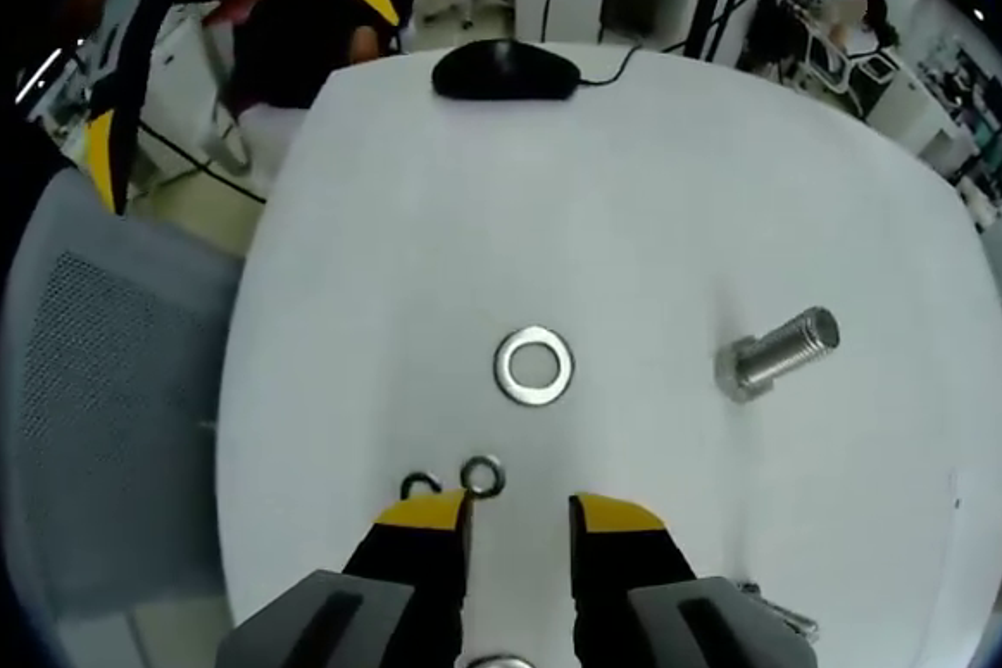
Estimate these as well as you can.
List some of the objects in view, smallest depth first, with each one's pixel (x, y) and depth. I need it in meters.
silver metal bolt: [747, 368]; 0.135 m
small metal ring: [528, 396]; 0.154 m
black computer mouse: [483, 69]; 0.206 m

